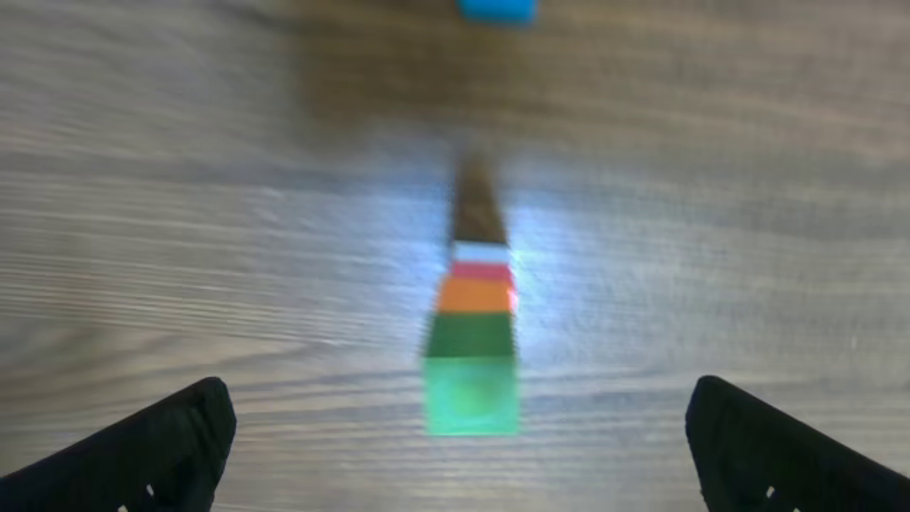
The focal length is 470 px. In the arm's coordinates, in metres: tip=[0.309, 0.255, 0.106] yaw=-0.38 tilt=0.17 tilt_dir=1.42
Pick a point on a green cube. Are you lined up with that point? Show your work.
Green cube: at (469, 394)
Going straight down, the gripper lands at: (460, 329)
Error right in the picture ≈ 0.003 m
Error up in the picture ≈ -0.014 m
Picture right, in the arm's axes = (cos(yaw), sin(yaw)) = (cos(-0.38), sin(-0.38)) = (0.929, -0.371)
Picture up, in the arm's axes = (-sin(yaw), cos(yaw)) = (0.371, 0.929)
Move = error right · picture right + error up · picture up = 0.003 · (0.929, -0.371) + (-0.014) · (0.371, 0.929) = (-0.002, -0.014) m
Goal = tip + move = (0.309, 0.255) + (-0.002, -0.014) = (0.307, 0.241) m
Distance to move = √((-0.002)² + (-0.014)²) = 0.014 m
Lined up (within 0.02 m)? 0.014 < 0.02, so yes
